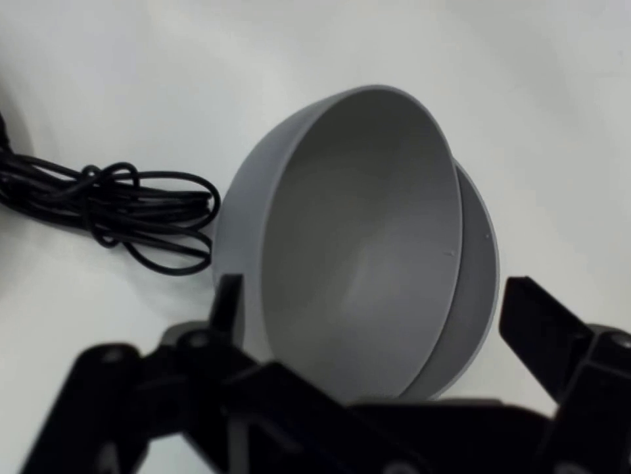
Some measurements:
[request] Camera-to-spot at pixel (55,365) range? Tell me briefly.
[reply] 11 inches, roughly.
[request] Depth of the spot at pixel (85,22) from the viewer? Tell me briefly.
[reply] Approximately 12 inches.
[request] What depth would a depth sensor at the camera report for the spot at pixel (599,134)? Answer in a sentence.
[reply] It's roughly 16 inches from the lens.
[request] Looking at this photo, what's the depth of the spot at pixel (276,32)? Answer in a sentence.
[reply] I'd estimate 14 inches.
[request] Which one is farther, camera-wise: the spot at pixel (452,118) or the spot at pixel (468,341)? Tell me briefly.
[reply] Farther: the spot at pixel (452,118)
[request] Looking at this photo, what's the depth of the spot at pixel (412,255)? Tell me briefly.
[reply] Somewhere near 13 inches.
